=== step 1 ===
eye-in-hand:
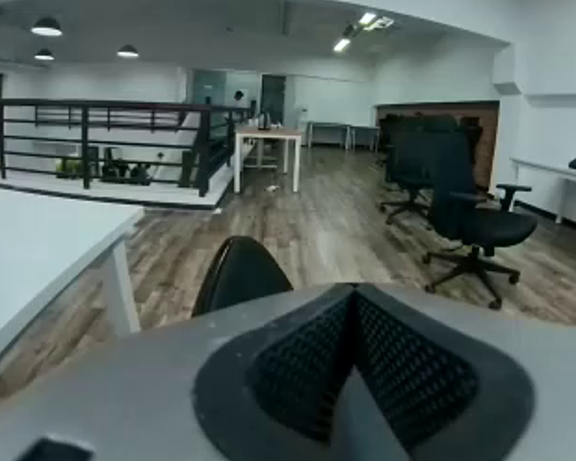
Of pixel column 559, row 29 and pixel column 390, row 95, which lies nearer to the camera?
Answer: pixel column 559, row 29
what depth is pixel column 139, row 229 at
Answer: 2.38 m
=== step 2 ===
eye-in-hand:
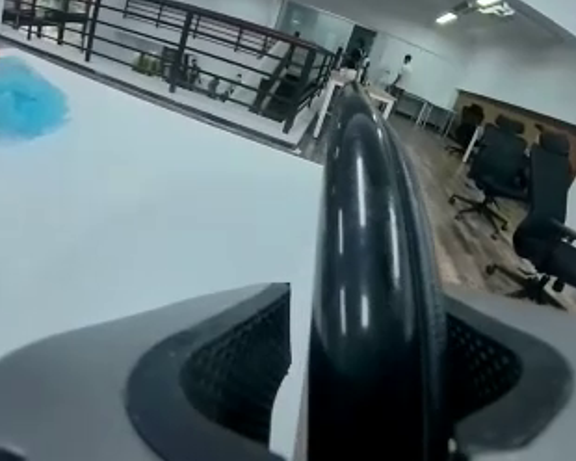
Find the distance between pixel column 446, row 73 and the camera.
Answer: 4.03 m
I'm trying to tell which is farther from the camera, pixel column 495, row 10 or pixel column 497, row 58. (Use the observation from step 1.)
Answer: pixel column 497, row 58
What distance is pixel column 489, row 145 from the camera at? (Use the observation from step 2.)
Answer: 2.21 m
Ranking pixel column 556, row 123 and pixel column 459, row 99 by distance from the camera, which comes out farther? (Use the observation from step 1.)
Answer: pixel column 459, row 99
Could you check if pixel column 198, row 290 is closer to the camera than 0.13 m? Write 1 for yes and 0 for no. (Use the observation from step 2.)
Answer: 0
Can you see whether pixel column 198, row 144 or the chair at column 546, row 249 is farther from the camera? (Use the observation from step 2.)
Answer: the chair at column 546, row 249
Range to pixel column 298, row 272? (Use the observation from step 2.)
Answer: 0.32 m
